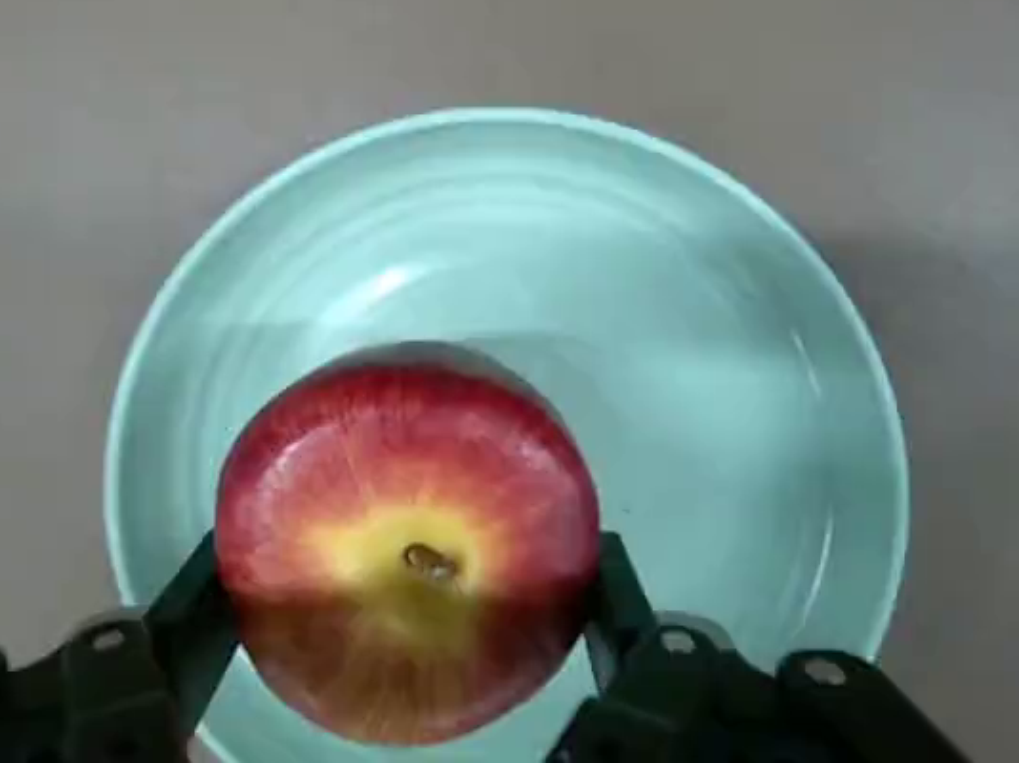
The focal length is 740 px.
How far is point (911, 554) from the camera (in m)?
0.206
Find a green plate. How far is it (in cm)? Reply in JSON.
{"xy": [571, 247], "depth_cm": 19.0}
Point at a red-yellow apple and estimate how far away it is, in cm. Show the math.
Location: (409, 506)
Opposite edges: (347, 363), (476, 728)
Size in pixels = √((476 - 347)² + (728 - 363)²) = 387 px
Physical size ≈ 6.5 cm
Depth = focal length · physical size / size in pixels = 740 · 6.5 / 387 = 12.4 cm
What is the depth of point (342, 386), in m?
0.118
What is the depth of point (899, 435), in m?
0.175
